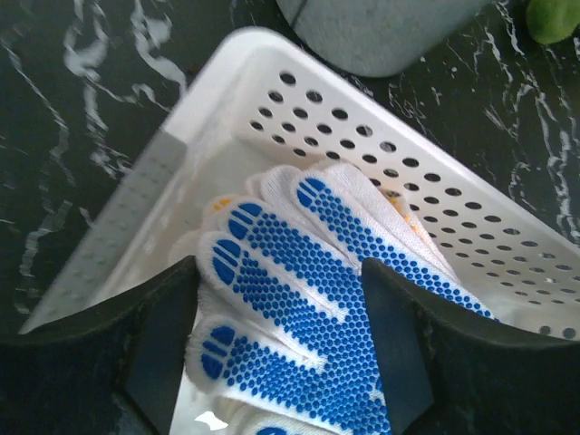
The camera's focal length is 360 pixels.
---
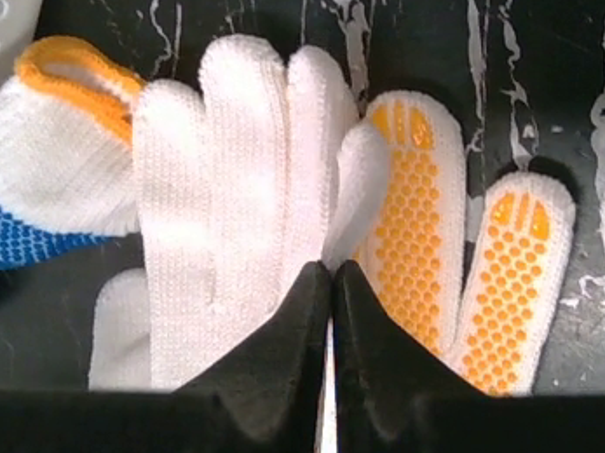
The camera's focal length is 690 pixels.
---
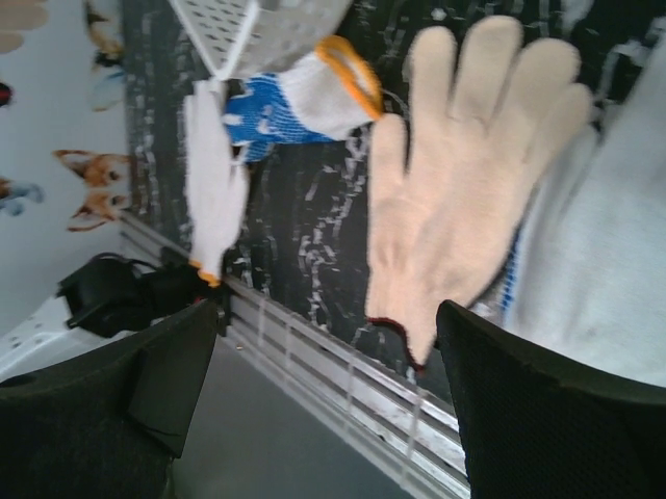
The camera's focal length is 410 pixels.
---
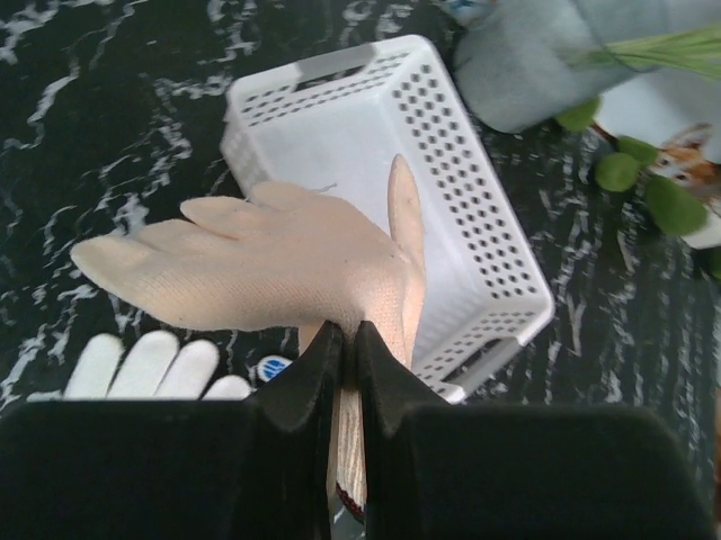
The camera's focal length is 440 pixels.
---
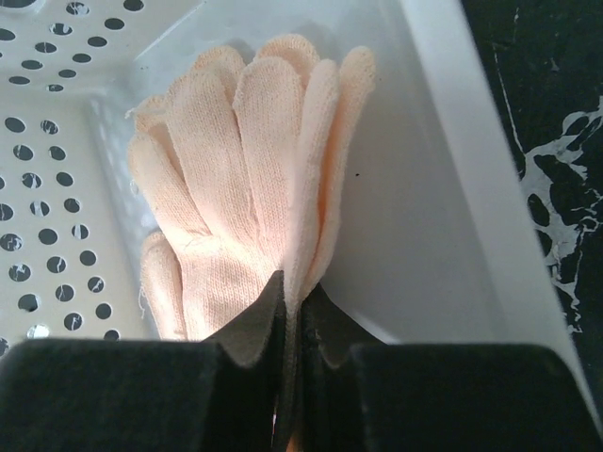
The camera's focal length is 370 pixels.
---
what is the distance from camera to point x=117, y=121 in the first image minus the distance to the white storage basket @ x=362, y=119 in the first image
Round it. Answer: Point x=117, y=121 in the first image sits 4 cm further back.
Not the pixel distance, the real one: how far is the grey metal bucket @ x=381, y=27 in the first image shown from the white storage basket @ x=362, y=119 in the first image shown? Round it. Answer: My estimate is 11 cm.
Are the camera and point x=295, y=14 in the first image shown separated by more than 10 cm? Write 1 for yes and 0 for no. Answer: 1
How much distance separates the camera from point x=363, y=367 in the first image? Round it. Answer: It's 18 cm away.
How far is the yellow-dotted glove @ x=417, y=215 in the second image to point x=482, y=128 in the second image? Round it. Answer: About 3 cm apart.
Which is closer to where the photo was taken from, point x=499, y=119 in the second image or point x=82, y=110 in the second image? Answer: Should be point x=499, y=119 in the second image.
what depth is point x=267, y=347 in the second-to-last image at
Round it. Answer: It's about 38 cm away.
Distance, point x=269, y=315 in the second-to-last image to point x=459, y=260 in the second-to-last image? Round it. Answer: 37 cm or so.
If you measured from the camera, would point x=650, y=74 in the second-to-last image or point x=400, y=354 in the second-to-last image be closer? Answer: Point x=400, y=354 in the second-to-last image is the nearer one.
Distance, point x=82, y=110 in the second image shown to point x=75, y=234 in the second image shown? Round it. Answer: My estimate is 5 cm.
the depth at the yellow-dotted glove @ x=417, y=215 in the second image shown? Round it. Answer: The camera is 19 cm from the yellow-dotted glove @ x=417, y=215 in the second image shown.
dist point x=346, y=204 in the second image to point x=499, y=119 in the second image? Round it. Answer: About 5 cm.
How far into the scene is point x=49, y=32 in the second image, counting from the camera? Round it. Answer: It's roughly 25 cm from the lens.
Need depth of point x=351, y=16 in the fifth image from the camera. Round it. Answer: Looks like 13 cm.
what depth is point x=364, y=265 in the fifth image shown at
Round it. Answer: Depth: 14 cm.
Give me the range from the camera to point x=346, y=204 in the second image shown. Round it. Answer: Depth: 16 cm.
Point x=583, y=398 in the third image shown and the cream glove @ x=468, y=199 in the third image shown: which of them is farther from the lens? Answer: That would be the cream glove @ x=468, y=199 in the third image shown.
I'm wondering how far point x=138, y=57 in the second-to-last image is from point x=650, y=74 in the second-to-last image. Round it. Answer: Around 62 cm.
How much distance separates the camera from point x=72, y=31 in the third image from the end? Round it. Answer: It's 65 cm away.
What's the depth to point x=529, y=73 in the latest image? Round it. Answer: I'd estimate 11 cm.
